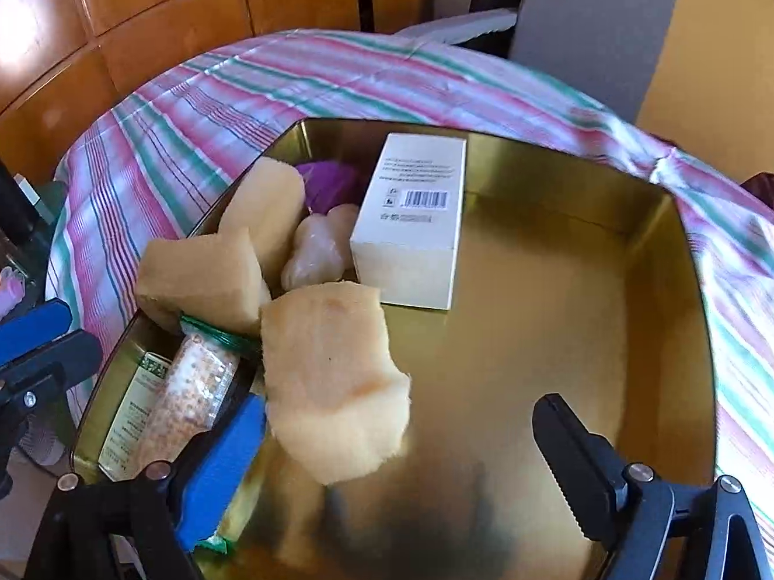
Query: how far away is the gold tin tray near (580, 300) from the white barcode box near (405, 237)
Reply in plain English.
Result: I'd say 11.7 cm.
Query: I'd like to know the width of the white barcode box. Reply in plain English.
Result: That'd be about 4.9 cm.
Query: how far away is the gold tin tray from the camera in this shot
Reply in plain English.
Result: Roughly 19.9 cm from the viewpoint.
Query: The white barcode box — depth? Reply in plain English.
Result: Close to 16.4 cm.
